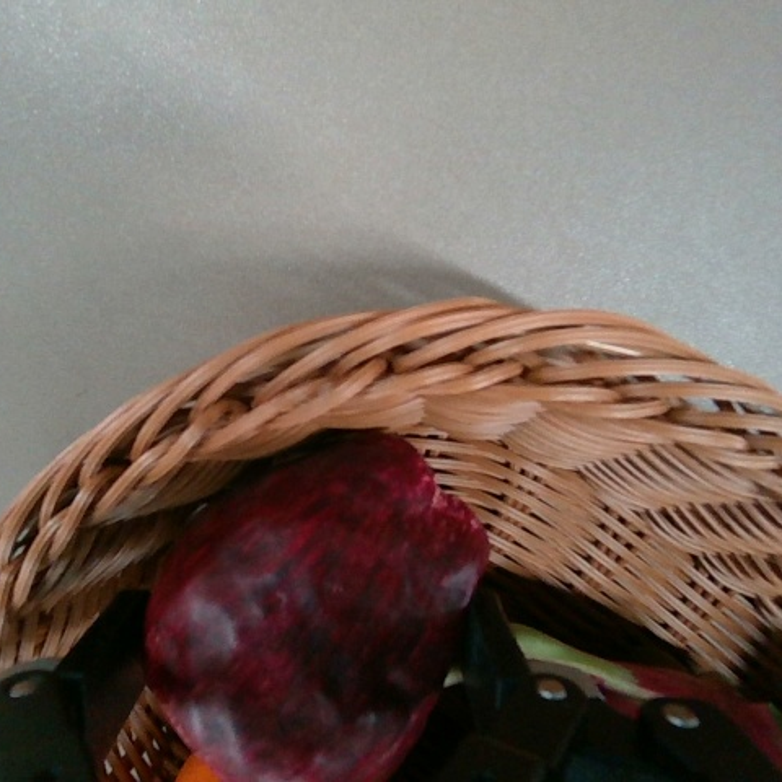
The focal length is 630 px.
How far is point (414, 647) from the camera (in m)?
0.130
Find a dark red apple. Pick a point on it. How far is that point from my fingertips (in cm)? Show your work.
Where the fingertips would meet: pixel (306, 636), depth ≈ 16.4 cm
Dark red apple: pixel (308, 621), depth ≈ 12.2 cm
Forward = object depth - fingertip depth = 12.2 - 16.4 = -4.2 cm
Right of the fingertips ≈ 0.3 cm
Down from the fingertips ≈ -1.9 cm
Total distance = sqrt(forward^2 + right^2 + down^2) = sqrt((-4.2)^2 + 0.3^2 + (-1.9)^2) = 4.6 cm
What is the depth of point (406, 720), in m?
0.130
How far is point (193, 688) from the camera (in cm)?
12.2
